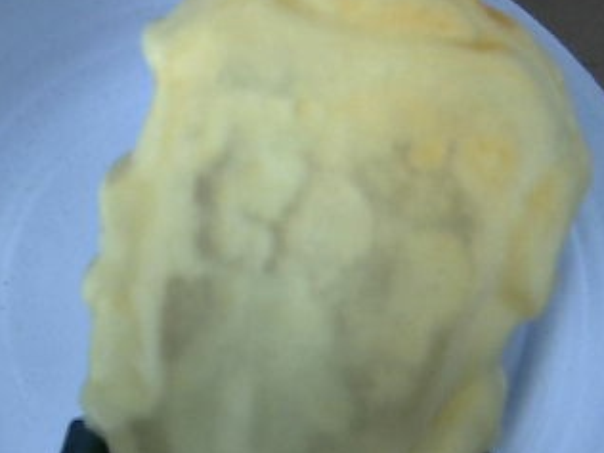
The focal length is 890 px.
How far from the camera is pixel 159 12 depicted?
0.639 ft

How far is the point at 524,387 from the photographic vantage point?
23.1 cm

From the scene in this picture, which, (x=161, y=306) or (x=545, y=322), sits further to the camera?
(x=545, y=322)

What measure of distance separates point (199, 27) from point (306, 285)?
0.039 meters

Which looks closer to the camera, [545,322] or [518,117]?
[518,117]

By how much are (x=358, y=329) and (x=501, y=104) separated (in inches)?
1.44

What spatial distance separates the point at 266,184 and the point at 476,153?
29mm

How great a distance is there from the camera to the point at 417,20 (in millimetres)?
122

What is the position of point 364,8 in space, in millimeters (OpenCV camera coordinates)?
(9, -30, 121)

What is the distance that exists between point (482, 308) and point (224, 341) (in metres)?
0.037

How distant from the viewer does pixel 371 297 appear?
126 millimetres

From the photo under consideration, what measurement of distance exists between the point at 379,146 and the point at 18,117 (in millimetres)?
115

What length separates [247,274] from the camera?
0.125m

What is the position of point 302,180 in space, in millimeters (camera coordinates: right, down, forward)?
(0, -6, 122)

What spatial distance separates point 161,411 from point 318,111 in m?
0.050

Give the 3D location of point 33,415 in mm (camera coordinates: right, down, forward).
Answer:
(-70, 50, 233)

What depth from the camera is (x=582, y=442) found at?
0.225 m

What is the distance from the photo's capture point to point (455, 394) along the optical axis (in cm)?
13.3

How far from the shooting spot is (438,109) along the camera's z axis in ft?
0.400

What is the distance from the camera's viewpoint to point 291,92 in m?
0.121
